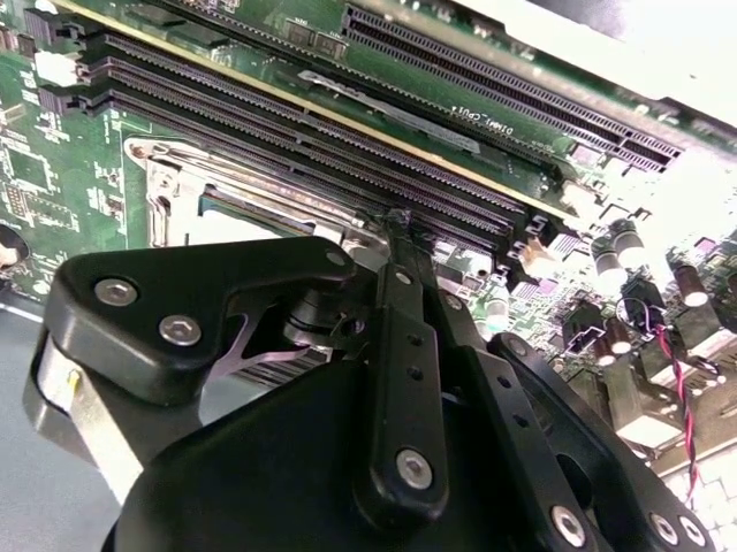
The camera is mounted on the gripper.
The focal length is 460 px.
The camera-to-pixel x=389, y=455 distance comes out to 6 centimeters.
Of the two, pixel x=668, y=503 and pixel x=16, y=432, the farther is pixel x=16, y=432.
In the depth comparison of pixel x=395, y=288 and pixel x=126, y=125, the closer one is pixel x=395, y=288.
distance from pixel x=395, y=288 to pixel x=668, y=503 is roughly 7 centimeters
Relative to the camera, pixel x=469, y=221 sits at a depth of 15 centimeters.
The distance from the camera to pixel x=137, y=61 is 13 centimeters.
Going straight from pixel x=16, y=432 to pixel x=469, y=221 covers 21 centimeters.
